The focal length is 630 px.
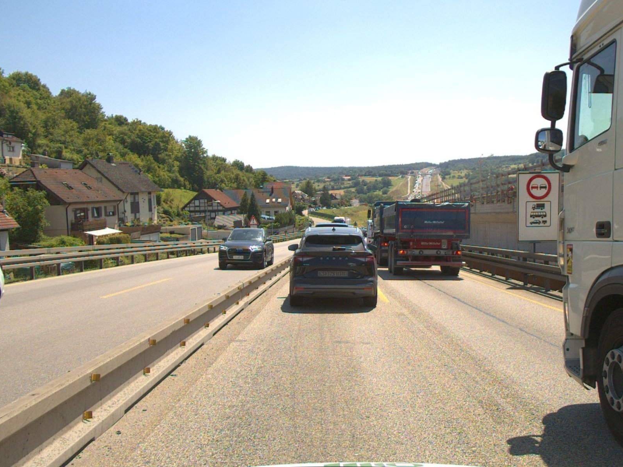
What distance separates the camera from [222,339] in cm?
896

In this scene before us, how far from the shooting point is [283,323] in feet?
34.7

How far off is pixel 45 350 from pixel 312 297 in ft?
17.5

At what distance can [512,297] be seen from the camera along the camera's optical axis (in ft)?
48.1

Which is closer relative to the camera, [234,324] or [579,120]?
[579,120]

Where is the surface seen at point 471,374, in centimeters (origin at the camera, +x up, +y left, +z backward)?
(-145, -173, -673)

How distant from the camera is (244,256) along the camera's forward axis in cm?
2615

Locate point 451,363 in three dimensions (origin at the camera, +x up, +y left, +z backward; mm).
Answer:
(-1446, -1634, -7253)

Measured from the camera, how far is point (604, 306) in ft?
15.4

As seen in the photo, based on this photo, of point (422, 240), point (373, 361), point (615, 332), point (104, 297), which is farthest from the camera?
point (422, 240)

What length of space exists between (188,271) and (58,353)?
52.1 ft

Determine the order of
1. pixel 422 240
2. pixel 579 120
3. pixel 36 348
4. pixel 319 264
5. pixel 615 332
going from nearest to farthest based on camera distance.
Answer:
1. pixel 615 332
2. pixel 579 120
3. pixel 36 348
4. pixel 319 264
5. pixel 422 240

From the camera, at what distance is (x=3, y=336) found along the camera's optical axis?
9.32 meters

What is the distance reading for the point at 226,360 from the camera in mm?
7538

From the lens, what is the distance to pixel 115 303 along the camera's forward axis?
44.5 ft

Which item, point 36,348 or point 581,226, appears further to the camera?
point 36,348

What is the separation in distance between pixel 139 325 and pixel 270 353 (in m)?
3.49

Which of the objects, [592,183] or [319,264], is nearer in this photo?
[592,183]

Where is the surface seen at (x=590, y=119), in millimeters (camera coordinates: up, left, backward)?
(900, -2313, -5099)

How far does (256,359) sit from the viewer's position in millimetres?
7599

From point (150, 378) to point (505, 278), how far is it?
53.0 feet

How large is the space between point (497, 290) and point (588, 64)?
1186cm

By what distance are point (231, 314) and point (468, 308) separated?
15.8 feet
